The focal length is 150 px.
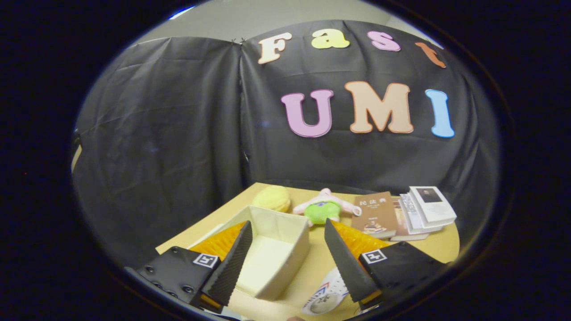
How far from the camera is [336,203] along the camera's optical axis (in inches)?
19.52

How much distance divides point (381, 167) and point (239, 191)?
37.87 inches

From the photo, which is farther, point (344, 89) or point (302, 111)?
point (302, 111)

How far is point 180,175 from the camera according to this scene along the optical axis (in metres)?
0.67

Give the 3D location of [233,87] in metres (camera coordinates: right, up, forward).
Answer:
(-0.415, 0.670, 0.878)

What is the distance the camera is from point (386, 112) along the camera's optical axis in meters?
0.62

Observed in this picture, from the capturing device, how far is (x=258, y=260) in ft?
1.19

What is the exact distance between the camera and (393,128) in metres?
0.63

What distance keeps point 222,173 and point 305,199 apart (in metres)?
0.59

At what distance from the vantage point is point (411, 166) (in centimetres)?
62.5

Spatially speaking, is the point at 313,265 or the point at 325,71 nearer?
the point at 313,265

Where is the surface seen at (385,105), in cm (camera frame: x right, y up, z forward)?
(52.7, 37.9, 61.3)

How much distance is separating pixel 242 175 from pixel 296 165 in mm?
415

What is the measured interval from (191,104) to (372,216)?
1.11 m

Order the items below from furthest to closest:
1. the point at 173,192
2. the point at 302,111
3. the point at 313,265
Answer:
the point at 302,111 → the point at 173,192 → the point at 313,265

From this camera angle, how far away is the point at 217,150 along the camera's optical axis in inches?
34.94

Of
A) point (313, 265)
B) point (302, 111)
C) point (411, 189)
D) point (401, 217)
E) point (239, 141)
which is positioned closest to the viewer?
point (313, 265)

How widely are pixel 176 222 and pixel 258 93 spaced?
1138 mm

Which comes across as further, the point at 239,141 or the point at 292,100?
the point at 239,141

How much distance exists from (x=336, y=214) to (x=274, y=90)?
93.5cm

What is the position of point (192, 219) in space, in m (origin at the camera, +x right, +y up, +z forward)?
(-0.604, -0.384, 0.712)

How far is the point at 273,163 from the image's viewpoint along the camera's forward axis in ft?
3.47

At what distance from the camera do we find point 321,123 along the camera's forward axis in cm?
82.6
